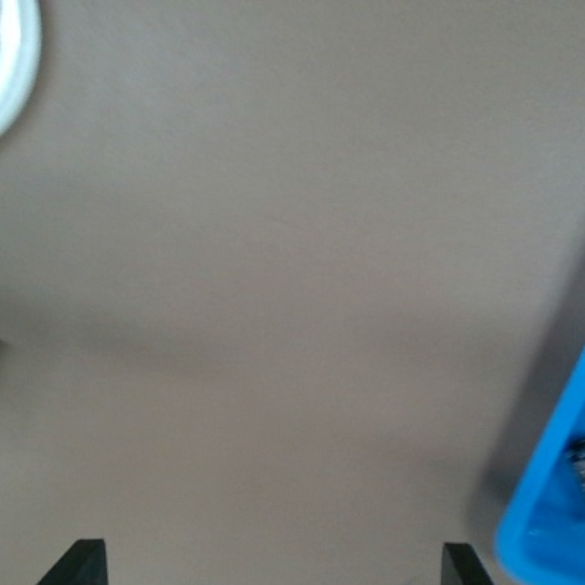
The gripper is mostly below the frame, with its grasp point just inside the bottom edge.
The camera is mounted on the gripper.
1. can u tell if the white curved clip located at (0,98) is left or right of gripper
Left.
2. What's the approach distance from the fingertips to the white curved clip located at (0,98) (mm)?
Roughly 179 mm.
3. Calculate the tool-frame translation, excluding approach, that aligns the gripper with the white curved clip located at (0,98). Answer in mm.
169 mm to the left, 197 mm up.
